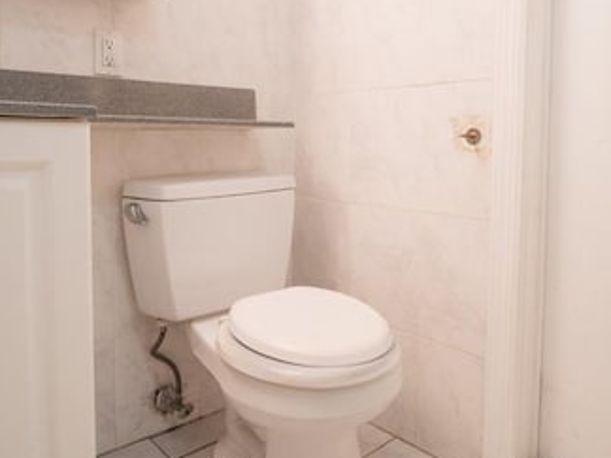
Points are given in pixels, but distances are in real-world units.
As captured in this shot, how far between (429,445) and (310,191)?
77 centimetres

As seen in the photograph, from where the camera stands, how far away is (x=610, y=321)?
1.14 meters

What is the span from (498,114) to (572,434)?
2.49 feet

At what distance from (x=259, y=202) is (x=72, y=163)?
0.61 meters

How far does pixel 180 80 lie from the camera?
133 cm

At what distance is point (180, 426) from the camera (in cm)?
150

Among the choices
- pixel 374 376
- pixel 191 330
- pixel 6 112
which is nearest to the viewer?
pixel 6 112

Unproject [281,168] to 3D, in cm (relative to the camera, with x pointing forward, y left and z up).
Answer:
(161, 8, 20)

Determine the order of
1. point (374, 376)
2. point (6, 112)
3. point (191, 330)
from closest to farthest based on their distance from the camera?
point (6, 112), point (374, 376), point (191, 330)

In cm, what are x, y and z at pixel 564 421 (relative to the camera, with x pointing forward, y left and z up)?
(125, -60, -44)

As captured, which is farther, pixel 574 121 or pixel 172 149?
pixel 172 149

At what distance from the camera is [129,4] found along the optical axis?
122cm

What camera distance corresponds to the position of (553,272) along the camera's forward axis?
121 centimetres

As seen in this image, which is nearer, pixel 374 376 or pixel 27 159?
pixel 27 159

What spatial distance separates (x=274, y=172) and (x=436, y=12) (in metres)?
0.67

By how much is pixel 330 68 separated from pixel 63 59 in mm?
741

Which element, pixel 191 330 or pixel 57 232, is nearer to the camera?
pixel 57 232

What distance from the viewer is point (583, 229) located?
3.76 feet

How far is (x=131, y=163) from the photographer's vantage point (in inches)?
50.4

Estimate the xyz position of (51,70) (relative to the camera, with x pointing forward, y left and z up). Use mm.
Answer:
(1126, 594, 374)

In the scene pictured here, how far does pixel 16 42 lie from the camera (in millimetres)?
1071

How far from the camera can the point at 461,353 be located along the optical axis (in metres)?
1.29

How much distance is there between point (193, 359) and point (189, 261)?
0.42 meters
